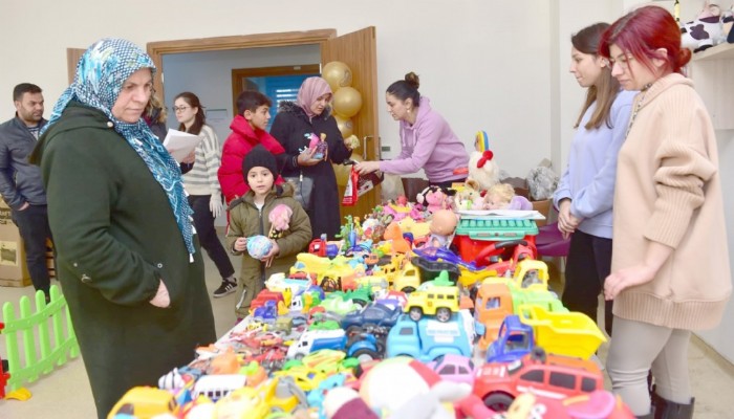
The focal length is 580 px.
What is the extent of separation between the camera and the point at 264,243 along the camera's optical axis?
93.7 inches

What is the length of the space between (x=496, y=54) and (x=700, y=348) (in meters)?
2.97

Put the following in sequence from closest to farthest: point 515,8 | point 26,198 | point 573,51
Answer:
point 573,51
point 26,198
point 515,8

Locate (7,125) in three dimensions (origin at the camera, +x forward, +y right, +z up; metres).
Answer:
(3.80, -2.35, 0.55)

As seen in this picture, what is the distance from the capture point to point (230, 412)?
0.99 m

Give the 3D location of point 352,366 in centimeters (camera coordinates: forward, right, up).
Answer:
(122, -3, -33)

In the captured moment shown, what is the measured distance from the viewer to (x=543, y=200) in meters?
4.50

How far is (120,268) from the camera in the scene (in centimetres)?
142

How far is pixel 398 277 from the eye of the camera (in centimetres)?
178

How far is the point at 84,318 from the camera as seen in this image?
1530 millimetres

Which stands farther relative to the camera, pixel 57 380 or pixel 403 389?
pixel 57 380

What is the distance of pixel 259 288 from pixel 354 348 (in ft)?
4.54

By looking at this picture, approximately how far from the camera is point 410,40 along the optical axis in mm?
5227

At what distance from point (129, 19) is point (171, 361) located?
16.5ft

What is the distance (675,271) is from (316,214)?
239 cm

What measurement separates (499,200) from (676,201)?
110 centimetres

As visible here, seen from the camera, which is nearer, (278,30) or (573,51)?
(573,51)

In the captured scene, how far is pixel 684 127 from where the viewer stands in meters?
1.33

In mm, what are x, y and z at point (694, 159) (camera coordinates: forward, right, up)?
(1290, 730, 111)

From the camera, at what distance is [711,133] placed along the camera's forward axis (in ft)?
4.47

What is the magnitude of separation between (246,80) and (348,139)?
12.9ft

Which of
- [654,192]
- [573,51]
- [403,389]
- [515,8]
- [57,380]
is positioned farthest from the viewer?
[515,8]

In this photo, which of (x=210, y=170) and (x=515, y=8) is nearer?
(x=210, y=170)
